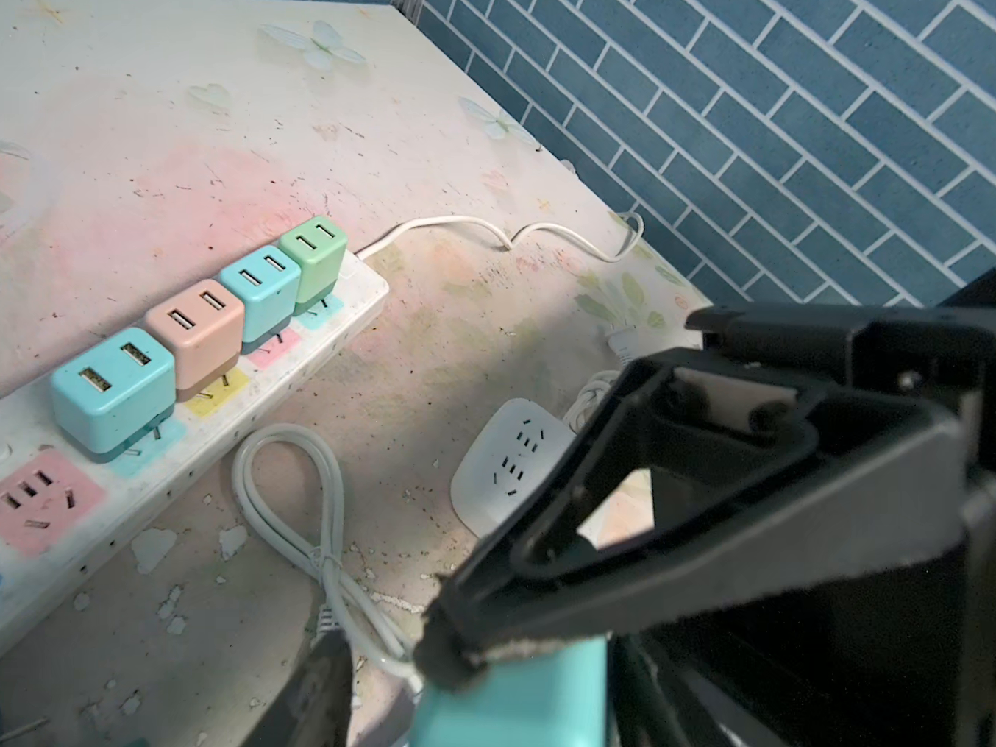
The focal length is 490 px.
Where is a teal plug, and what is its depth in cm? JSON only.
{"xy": [529, 714], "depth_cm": 7.4}
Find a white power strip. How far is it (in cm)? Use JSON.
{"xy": [132, 499], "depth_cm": 22.9}
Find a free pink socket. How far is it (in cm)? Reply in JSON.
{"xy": [39, 502], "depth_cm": 21.3}
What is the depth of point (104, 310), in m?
0.304
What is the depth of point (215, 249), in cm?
36.4
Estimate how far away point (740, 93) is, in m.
0.611
